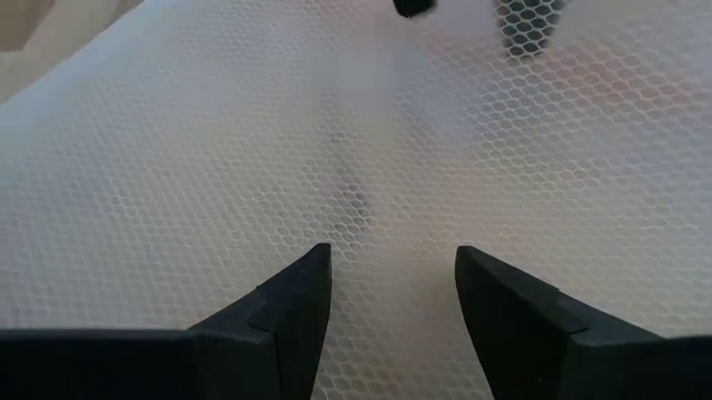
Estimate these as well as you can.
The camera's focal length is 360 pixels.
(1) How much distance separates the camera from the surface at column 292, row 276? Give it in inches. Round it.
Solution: 3
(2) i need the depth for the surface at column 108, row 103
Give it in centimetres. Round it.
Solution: 16
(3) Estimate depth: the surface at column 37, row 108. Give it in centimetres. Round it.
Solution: 16
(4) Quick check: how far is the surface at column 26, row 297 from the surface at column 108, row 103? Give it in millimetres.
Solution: 88
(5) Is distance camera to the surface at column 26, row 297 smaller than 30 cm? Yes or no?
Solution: yes
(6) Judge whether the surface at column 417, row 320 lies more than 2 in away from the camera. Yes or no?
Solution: yes
